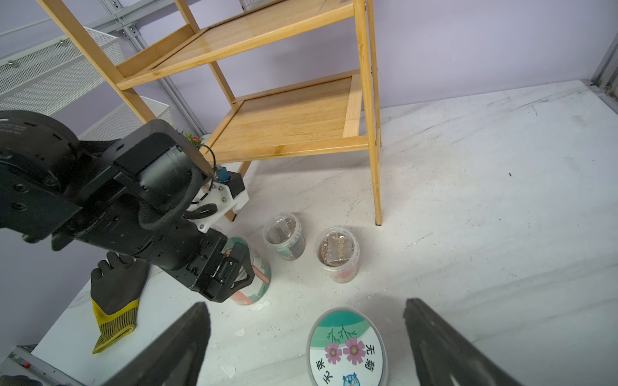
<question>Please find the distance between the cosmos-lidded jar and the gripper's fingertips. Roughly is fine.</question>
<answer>7 inches</answer>
